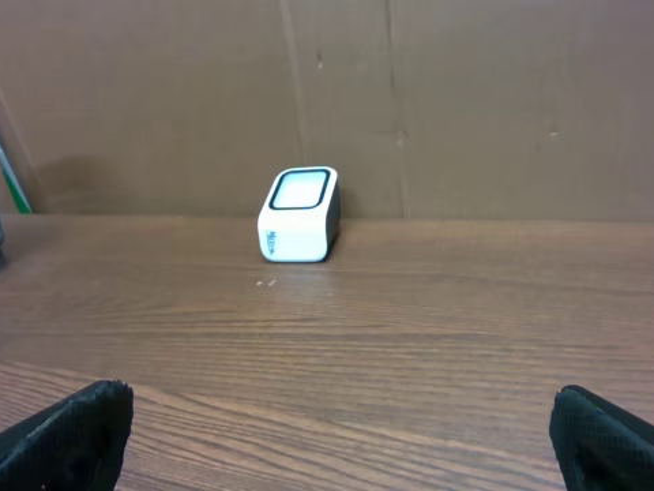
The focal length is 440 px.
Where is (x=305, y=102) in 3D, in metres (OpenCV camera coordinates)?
(-0.029, -0.204, 0.634)

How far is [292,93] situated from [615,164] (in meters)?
0.433

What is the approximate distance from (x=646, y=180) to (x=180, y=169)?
2.273 ft

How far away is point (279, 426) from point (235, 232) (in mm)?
404

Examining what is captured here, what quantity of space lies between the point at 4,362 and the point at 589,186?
69.5 centimetres

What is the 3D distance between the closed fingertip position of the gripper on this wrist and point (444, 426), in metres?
0.249

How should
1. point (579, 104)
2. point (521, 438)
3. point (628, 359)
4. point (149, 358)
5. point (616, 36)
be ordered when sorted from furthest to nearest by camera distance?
point (579, 104)
point (616, 36)
point (149, 358)
point (628, 359)
point (521, 438)

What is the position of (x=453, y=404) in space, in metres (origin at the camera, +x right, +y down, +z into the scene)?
(0.095, 0.119, 0.327)

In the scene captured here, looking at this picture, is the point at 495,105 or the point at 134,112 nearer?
the point at 495,105

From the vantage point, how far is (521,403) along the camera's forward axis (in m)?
0.318

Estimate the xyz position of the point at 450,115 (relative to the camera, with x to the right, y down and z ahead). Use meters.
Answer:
(0.161, -0.169, 0.568)

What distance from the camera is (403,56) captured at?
557mm

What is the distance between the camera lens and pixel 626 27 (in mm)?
461

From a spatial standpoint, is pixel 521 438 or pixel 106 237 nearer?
pixel 521 438

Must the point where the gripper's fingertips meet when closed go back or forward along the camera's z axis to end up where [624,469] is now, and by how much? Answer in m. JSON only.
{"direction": "back", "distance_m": 0.025}

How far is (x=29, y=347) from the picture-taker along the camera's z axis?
1.576ft

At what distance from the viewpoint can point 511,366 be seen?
1.157 feet

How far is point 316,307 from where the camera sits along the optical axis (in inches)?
18.53

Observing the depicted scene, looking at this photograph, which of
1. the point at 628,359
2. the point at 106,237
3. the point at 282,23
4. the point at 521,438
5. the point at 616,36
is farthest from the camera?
the point at 106,237

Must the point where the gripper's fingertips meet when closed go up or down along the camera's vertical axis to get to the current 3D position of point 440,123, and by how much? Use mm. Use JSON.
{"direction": "up", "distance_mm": 196}

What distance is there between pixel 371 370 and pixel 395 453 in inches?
3.31

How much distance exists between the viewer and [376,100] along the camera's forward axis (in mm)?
595

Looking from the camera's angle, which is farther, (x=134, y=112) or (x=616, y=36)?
(x=134, y=112)

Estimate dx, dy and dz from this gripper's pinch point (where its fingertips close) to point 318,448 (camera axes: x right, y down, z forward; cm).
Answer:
(-0.9, 10.8, 21.6)

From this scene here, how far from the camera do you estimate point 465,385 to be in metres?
0.342

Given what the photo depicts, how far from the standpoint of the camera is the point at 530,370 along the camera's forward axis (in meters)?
0.345

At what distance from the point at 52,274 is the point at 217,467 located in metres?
0.479
